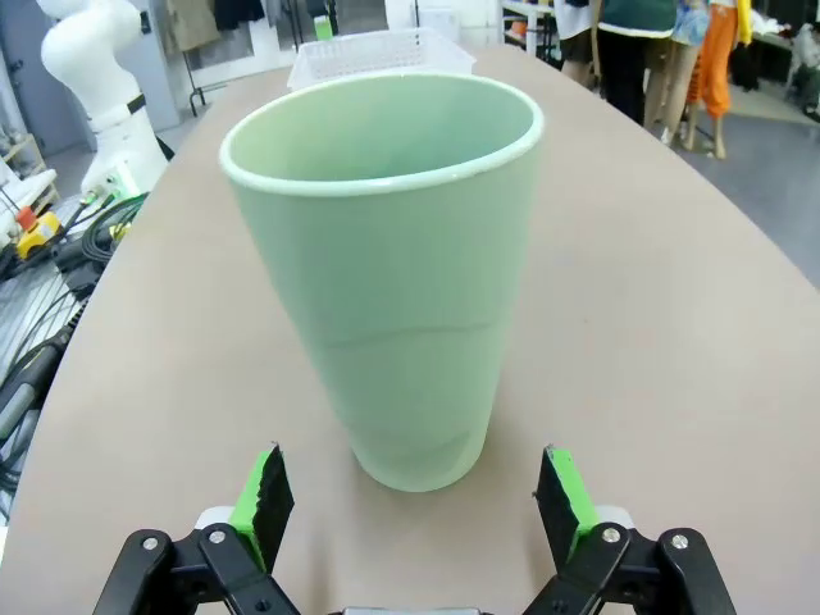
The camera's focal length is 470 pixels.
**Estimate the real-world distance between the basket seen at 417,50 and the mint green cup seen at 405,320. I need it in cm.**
71.4 centimeters.

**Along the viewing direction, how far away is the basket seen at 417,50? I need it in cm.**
67.2 centimeters.

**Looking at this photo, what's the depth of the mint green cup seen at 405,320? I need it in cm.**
11.6 centimeters.

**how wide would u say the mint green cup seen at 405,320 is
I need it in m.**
0.070 meters.

